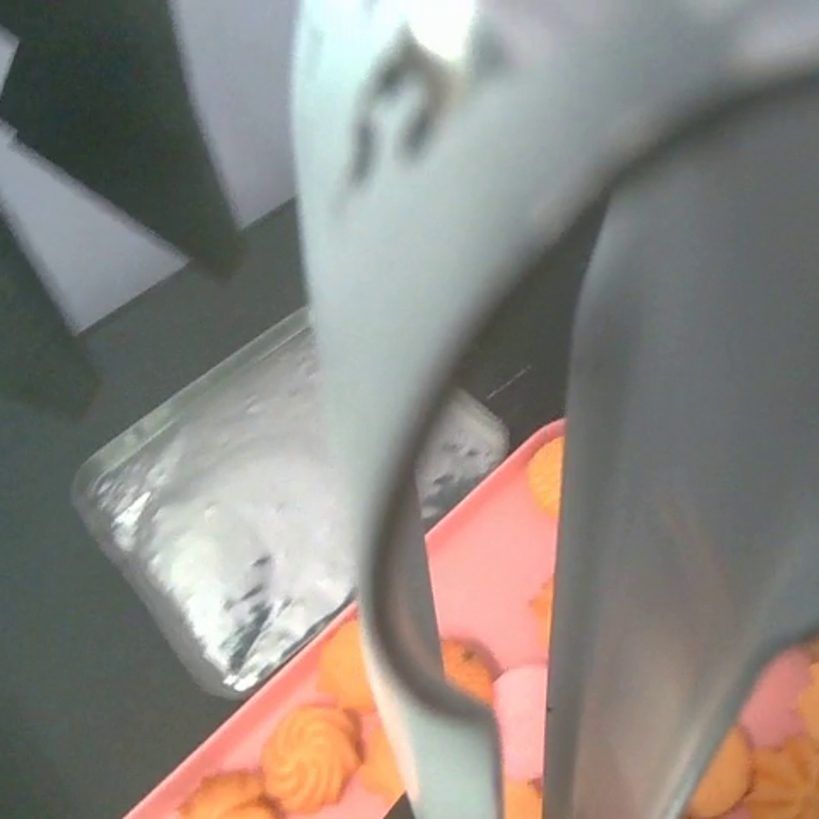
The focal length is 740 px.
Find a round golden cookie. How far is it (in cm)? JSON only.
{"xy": [311, 746], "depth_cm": 29.3}
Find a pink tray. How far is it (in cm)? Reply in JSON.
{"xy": [492, 541], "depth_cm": 35.3}
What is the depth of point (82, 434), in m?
0.44
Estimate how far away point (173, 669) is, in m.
0.34
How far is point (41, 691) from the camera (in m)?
0.34
